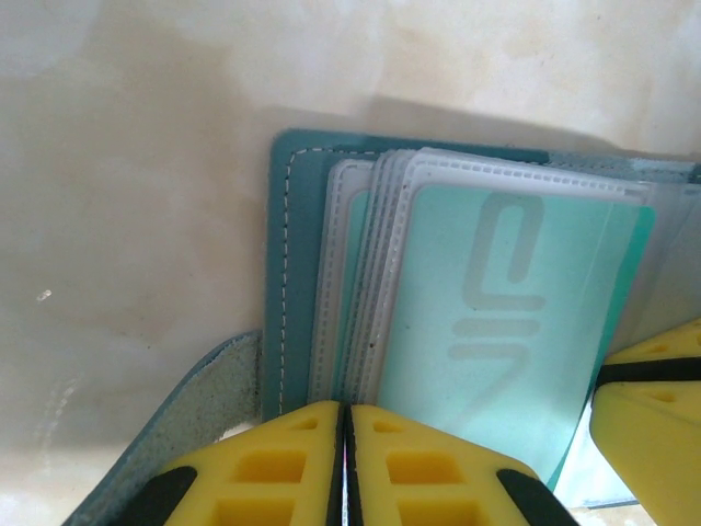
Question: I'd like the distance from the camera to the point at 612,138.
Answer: 0.097 m

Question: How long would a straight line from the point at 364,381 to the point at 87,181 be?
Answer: 0.063 m

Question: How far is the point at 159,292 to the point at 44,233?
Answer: 0.022 m

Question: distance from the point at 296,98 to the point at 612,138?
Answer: 0.073 m

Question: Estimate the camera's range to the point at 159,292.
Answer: 0.084 m

